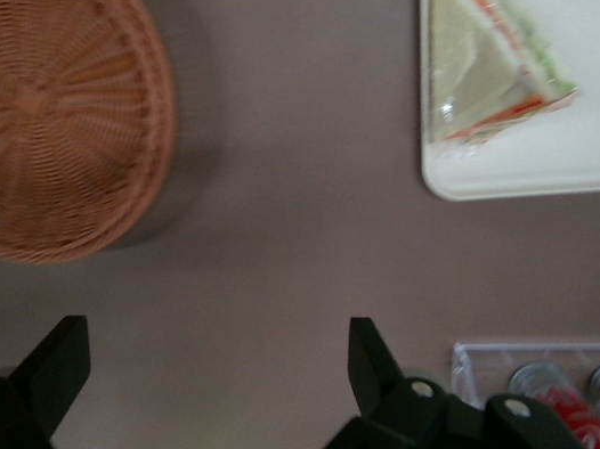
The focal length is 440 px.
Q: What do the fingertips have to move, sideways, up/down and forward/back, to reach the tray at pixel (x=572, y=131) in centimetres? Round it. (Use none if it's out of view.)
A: About 29 cm right, 6 cm up and 23 cm forward.
